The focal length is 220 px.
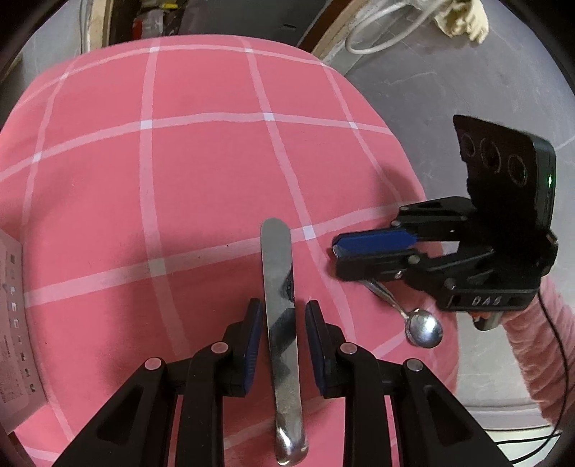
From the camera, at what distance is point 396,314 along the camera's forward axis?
16.1 cm

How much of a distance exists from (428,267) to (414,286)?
0.057 ft

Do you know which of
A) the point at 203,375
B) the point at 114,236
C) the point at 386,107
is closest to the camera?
the point at 203,375

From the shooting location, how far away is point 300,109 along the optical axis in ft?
0.603

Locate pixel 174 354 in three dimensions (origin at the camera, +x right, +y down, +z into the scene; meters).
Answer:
(-0.059, 0.056, 0.100)

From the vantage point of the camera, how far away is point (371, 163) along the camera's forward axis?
0.653 ft

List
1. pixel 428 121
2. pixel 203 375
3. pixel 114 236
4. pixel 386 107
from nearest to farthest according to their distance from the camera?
pixel 203 375
pixel 114 236
pixel 428 121
pixel 386 107

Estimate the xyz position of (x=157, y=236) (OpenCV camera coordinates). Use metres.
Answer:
(-0.073, -0.008, 0.112)

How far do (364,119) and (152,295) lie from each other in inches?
10.99

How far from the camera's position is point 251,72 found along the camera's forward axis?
0.546 feet

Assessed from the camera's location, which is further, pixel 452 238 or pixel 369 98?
pixel 369 98

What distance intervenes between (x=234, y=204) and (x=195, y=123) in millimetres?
76

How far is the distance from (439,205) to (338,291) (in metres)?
0.124

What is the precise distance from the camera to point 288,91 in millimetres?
182

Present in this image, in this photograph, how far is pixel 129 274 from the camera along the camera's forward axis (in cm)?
10.0

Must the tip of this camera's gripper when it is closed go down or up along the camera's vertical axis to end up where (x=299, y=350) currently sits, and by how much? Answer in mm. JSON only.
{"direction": "down", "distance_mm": 25}

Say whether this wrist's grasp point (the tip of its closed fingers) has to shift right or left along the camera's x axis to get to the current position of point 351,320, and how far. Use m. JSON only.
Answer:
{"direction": "right", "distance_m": 0.047}

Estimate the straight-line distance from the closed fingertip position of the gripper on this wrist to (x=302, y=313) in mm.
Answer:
12

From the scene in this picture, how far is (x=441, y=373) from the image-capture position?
0.587ft

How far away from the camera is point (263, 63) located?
174mm

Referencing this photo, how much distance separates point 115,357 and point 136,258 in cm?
5.8

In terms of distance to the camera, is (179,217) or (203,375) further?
(179,217)

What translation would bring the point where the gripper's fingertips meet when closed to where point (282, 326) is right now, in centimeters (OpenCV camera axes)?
(-0.1, 0.9, -0.8)

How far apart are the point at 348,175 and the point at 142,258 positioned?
171 millimetres

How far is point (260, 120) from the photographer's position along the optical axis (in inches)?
6.40

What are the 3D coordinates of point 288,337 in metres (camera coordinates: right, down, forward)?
(0.003, 0.050, 0.121)

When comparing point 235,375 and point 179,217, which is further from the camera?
point 179,217
